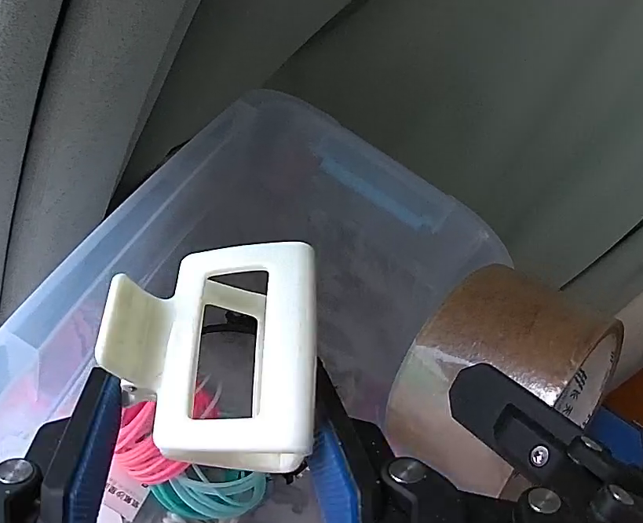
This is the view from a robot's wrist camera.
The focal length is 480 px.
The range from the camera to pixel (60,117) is 6.4 inches.
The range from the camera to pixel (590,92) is 14.9 inches.
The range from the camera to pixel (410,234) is 13.6 inches.
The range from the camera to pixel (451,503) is 3.0 inches.
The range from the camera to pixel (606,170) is 16.6 inches.
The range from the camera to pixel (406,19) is 14.7 inches.
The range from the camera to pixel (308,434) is 4.1 inches.
